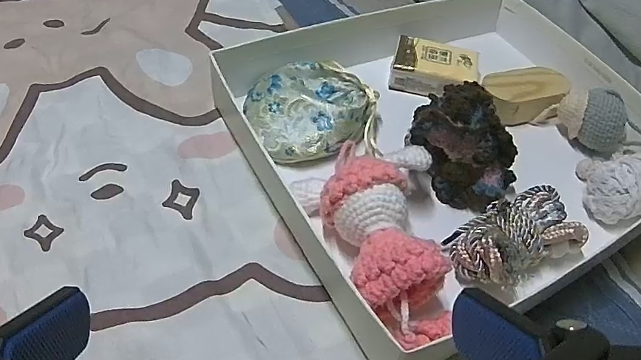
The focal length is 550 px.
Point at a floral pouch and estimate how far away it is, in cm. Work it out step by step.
Location: (302, 117)
Opposite edges: (257, 138), (361, 81)
Size in the image = √((361 − 257)² + (138 − 81)²) = 119 px
Physical size ≈ 9.0 cm
Depth = focal length × physical size / size in the image = 550 × 9.0 / 119 = 41.6 cm
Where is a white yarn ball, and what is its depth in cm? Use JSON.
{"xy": [624, 187], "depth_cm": 33.0}
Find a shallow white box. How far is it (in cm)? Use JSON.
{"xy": [517, 9], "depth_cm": 48.8}
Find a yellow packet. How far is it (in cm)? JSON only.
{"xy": [435, 65], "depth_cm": 43.4}
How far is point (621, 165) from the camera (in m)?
0.34
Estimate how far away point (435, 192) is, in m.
0.37
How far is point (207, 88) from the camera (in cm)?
45.3
